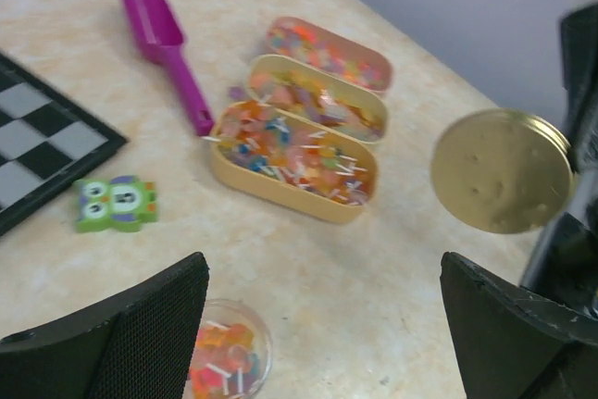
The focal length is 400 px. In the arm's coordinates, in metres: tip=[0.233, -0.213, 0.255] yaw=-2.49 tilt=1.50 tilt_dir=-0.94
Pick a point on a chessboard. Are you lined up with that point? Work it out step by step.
Chessboard: pixel (16, 142)
Where the gripper would land if lowered straight down: (249, 383)
Offset right in the picture ≈ -0.237 m
Offset up in the picture ≈ 0.197 m
Picture right, in the arm's axes = (cos(yaw), sin(yaw)) = (cos(-2.49), sin(-2.49)) = (-0.795, -0.606)
Picture up, in the arm's axes = (-sin(yaw), cos(yaw)) = (0.606, -0.795)
Move = offset right × picture right + offset up × picture up = -0.237 × (-0.795, -0.606) + 0.197 × (0.606, -0.795) = (0.308, -0.013) m
New position = tip + move = (0.233, -0.213) + (0.308, -0.013) = (0.541, -0.226) m
Distance to move = √(0.308² + (-0.013)²) = 0.308 m
Lined up (within 0.02 m)? 0.308 ≥ 0.02, so no
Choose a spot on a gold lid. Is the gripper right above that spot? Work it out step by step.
Gold lid: pixel (501, 168)
Where the gripper would land if lowered straight down: (249, 383)
Offset right in the picture ≈ 0.114 m
Offset up in the picture ≈ 0.087 m
Picture right, in the arm's axes = (cos(yaw), sin(yaw)) = (cos(-2.49), sin(-2.49)) = (-0.795, -0.606)
Picture up, in the arm's axes = (-sin(yaw), cos(yaw)) = (0.606, -0.795)
Move = offset right × picture right + offset up × picture up = 0.114 × (-0.795, -0.606) + 0.087 × (0.606, -0.795) = (-0.038, -0.138) m
New position = tip + move = (0.233, -0.213) + (-0.038, -0.138) = (0.195, -0.351) m
Distance to move = √((-0.038)² + (-0.138)²) = 0.143 m
Lined up (within 0.02 m)? 0.143 ≥ 0.02, so no
